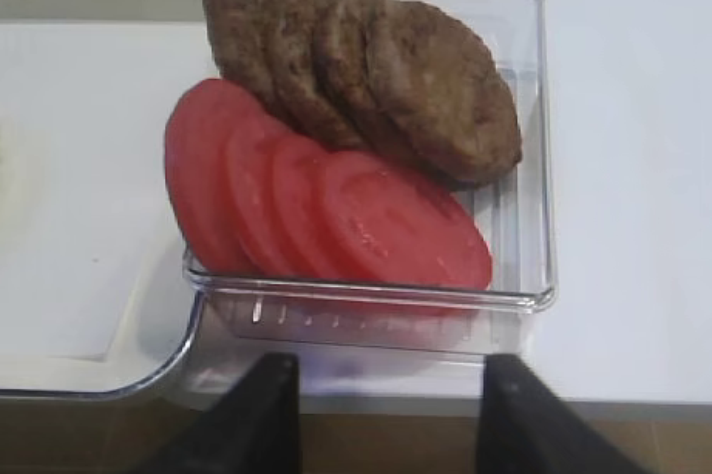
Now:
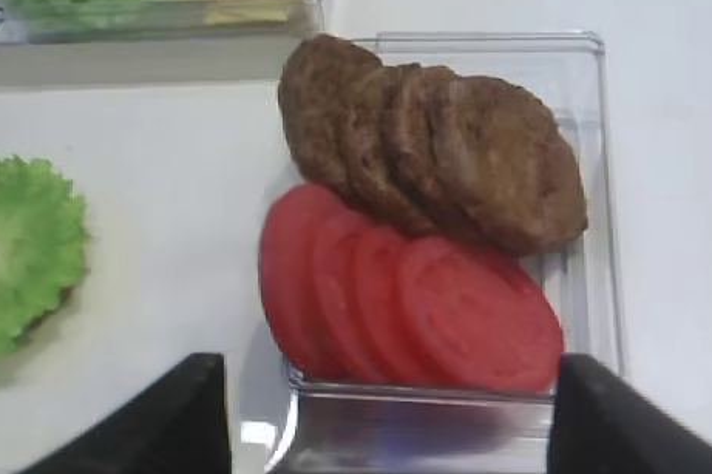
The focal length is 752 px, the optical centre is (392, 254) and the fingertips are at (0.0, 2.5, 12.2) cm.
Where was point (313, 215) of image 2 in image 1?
[230, 112]
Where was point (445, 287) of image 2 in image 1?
[370, 199]
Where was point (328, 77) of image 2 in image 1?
out of view
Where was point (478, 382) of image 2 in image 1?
[400, 282]
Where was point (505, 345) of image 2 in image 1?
[431, 260]
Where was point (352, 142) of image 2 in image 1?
[280, 49]
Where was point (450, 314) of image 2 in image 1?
[373, 223]
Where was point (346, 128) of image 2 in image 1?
[275, 36]
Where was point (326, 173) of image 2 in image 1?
[250, 78]
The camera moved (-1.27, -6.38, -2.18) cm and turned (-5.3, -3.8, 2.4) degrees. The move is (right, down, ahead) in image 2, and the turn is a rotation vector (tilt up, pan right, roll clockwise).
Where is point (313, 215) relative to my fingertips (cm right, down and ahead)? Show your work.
Match in image 1: (230, 112)
Lens distortion: small
With the camera's turn undone = (230, 112) rotated by (5.3, 3.8, -2.4) degrees = (271, 47)
Shift in y = 47 - 215 = -168 px
Pixels from centre = 47 - 254 = -207 px
Depth = (focal length * move down - pixels from centre * move ahead) / shift = (752 * (-6.38) - (-207) * (-2.18)) / (-168) = (-4797.76 - 451.26) / (-168) = -5249.02 / (-168) = 31.2 cm
Right of the camera = (x - centre x) * depth / focal length = (313 - 392) * 31.2 / 752 = -3.3 cm
Down from the camera = (y - centre y) * depth / focal length = (215 - 254) * 31.2 / 752 = -1.6 cm
Offset = (right, down, depth) - fingertips = (-3.3, -1.6, 31.2) - (0.0, 2.5, 12.2) = (-3.3, -4.1, 19.0) cm
Between the fingers? no
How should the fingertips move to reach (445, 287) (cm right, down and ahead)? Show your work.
Match in image 1: (370, 199)
Lens distortion: small
With the camera's turn undone = (370, 199) rotated by (5.3, 3.8, -2.4) degrees = (416, 128)
Shift in y = 128 - 287 = -159 px
Pixels from centre = 128 - 254 = -126 px
Depth = (focal length * move down - pixels from centre * move ahead) / shift = (752 * (-6.38) - (-126) * (-2.18)) / (-159) = (-4797.76 - 274.68) / (-159) = -5072.44 / (-159) = 31.9 cm
Right of the camera = (x - centre x) * depth / focal length = (445 - 392) * 31.9 / 752 = 2.2 cm
Down from the camera = (y - centre y) * depth / focal length = (287 - 254) * 31.9 / 752 = 1.4 cm
Offset = (right, down, depth) - fingertips = (2.2, 1.4, 31.9) - (0.0, 2.5, 12.2) = (2.2, -1.1, 19.7) cm
Between the fingers? no
